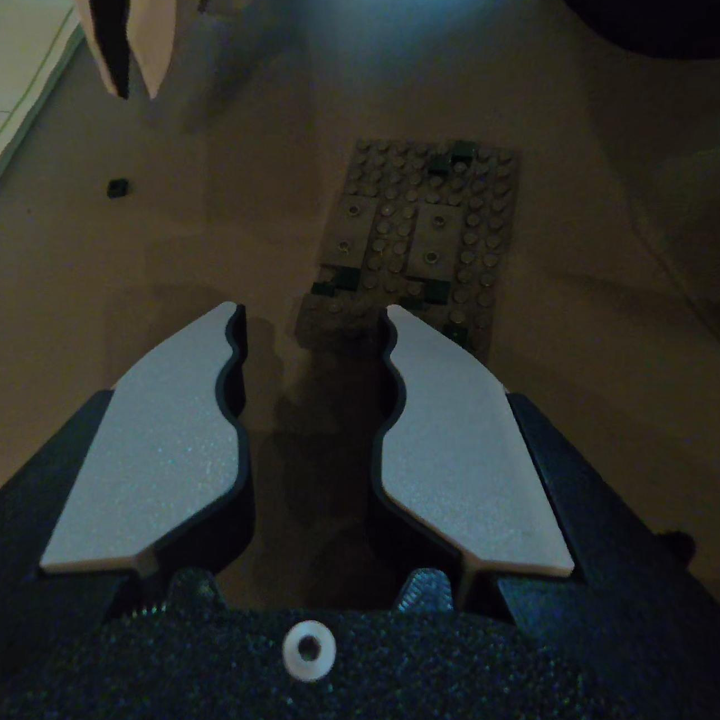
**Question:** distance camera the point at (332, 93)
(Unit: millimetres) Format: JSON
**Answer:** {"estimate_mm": 205}

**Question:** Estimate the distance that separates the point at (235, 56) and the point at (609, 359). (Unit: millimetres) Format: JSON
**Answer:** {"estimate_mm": 221}

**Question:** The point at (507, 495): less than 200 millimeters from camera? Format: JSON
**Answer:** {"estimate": true}

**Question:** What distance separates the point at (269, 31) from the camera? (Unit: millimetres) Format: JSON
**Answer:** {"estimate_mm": 223}

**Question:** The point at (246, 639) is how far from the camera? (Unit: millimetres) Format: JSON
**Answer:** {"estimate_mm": 50}

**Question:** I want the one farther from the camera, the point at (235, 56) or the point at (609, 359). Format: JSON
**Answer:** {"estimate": "point at (235, 56)"}

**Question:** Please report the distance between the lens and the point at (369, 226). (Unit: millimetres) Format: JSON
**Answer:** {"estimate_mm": 174}

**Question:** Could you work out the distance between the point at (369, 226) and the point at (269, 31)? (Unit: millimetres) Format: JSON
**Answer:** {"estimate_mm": 138}

